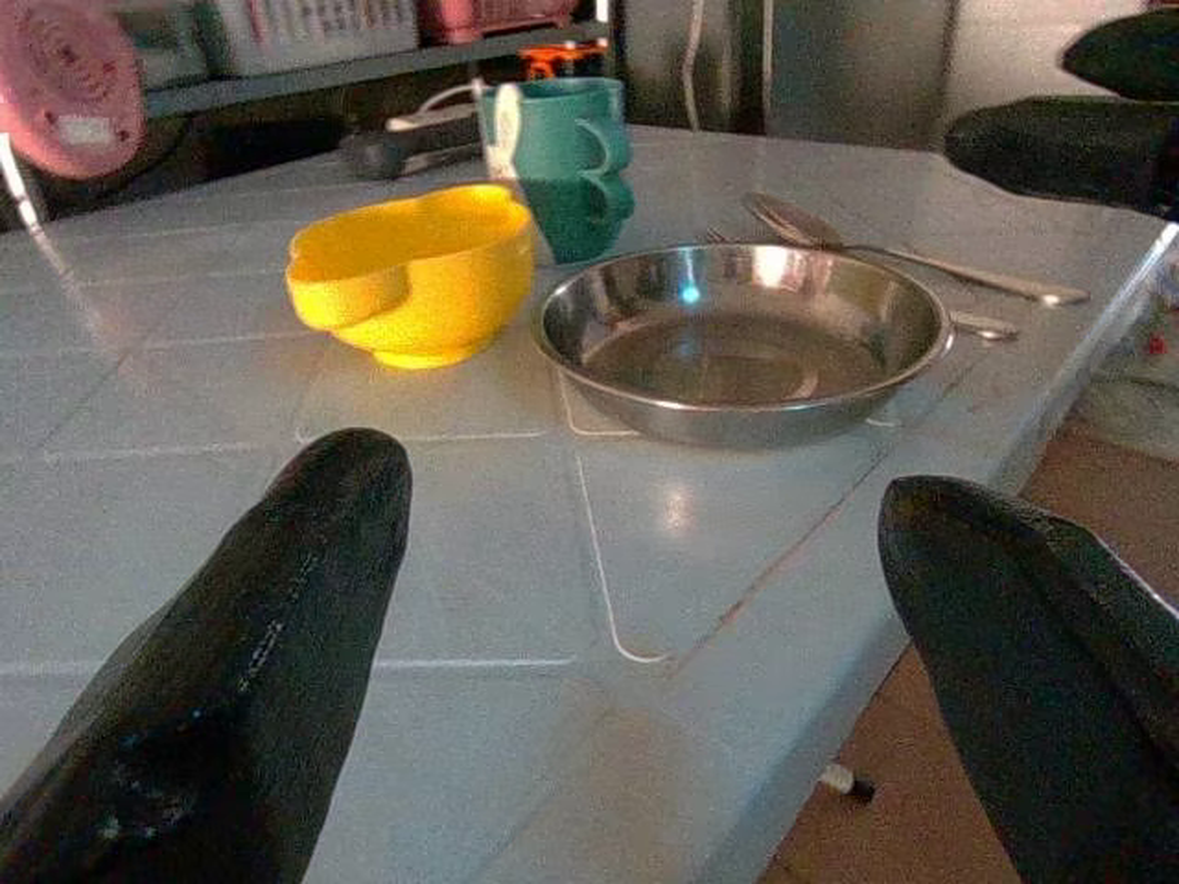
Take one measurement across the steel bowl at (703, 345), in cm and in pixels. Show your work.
Real span ≈ 15.4 cm
Edges: (538, 345), (949, 345)
Span in the image = 949 - 538 = 411 px
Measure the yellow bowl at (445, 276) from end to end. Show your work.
Real span ≈ 10.3 cm
Edges: (294, 310), (532, 257)
Span in the image = √((532 - 294)² + (310 - 257)²) = 244 px
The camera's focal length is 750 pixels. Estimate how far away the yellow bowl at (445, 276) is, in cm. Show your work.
Depth = focal length · real span / span in the image = 750 · 10.3 / 244 = 31.7 cm
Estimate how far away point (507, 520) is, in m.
0.246
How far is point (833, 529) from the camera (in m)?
0.229
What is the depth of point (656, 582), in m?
0.215
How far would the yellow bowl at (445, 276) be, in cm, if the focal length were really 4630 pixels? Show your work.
Depth = focal length · real span / span in the image = 4630 · 10.3 / 244 = 195.4 cm
